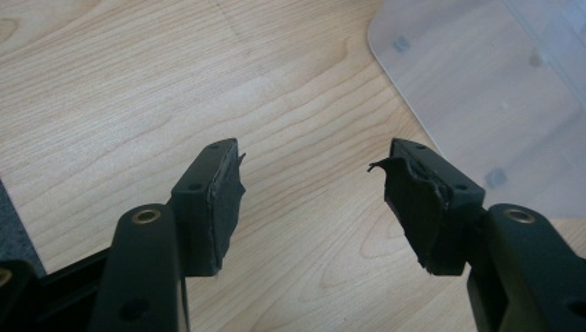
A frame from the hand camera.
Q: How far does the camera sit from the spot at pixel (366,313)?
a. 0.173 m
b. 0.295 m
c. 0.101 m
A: a. 0.173 m
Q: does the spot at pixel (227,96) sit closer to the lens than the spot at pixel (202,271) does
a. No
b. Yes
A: a. No
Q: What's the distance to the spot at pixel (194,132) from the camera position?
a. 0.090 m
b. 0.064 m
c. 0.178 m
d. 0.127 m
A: c. 0.178 m
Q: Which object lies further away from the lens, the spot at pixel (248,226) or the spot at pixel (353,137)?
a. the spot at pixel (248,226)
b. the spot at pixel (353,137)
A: b. the spot at pixel (353,137)
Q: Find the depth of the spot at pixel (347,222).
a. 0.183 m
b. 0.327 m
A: a. 0.183 m
